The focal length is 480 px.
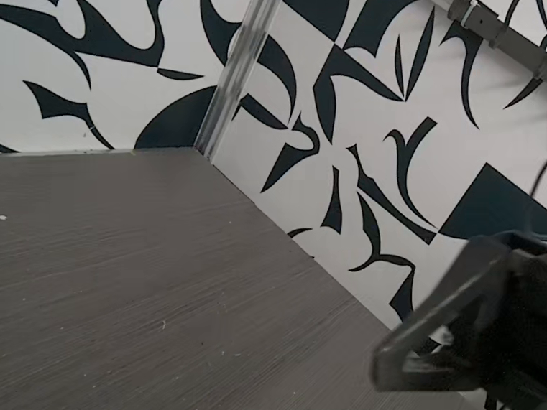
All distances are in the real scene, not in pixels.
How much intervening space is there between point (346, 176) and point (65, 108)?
44.1cm

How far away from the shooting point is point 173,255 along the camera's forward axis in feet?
2.263

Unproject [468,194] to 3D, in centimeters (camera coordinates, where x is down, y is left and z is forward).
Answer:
(-1.6, -31.8, 73.6)

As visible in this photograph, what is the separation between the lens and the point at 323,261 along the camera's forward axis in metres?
0.914

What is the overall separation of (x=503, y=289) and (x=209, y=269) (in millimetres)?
544

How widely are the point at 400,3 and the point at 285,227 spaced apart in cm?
42.9

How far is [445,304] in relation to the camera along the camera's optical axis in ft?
0.560

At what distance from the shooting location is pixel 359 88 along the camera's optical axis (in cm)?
83.2

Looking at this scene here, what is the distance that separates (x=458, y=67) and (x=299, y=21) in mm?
304

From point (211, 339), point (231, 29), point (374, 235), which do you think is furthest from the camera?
point (231, 29)

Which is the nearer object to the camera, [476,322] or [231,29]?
[476,322]

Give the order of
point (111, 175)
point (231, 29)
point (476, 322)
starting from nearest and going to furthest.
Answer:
point (476, 322) → point (111, 175) → point (231, 29)

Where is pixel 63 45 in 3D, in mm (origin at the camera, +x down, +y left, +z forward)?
(-194, 265, 726)

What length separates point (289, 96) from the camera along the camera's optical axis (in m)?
0.919

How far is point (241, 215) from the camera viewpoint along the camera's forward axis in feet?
2.828

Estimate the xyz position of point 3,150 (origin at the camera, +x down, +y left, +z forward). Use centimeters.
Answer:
(-6.4, 35.2, 74.8)

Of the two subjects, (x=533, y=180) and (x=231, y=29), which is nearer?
(x=533, y=180)

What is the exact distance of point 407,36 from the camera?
0.773 meters

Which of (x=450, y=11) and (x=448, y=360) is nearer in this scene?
(x=448, y=360)

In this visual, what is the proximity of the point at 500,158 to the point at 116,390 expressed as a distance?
591 mm

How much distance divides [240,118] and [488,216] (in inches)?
20.11

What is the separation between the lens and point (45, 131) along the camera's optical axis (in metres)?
0.775

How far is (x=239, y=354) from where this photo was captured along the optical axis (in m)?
0.590
